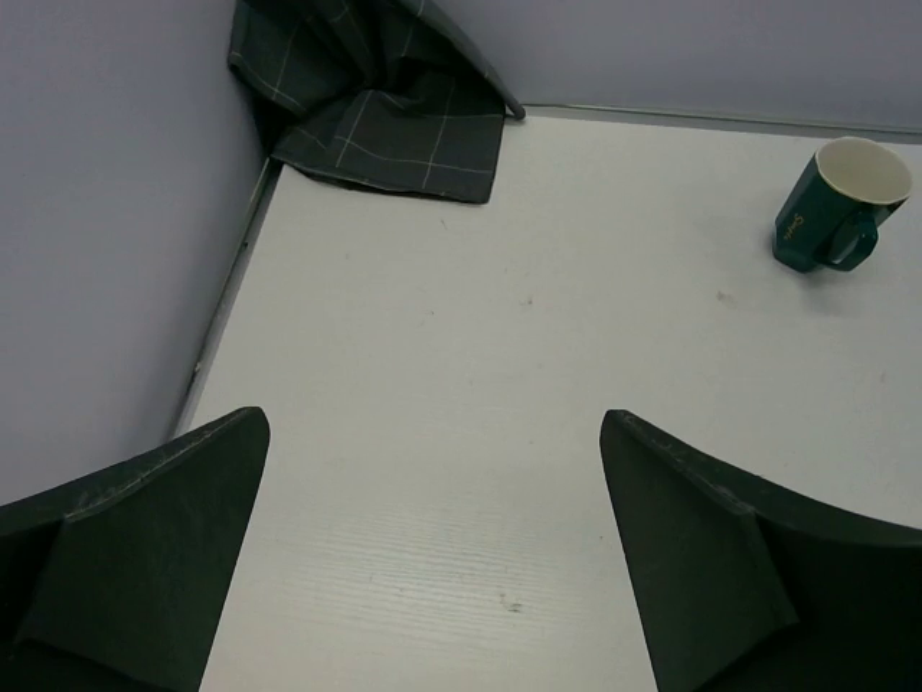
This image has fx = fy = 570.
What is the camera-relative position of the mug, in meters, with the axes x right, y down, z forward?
(0.344, -0.148, 0.479)
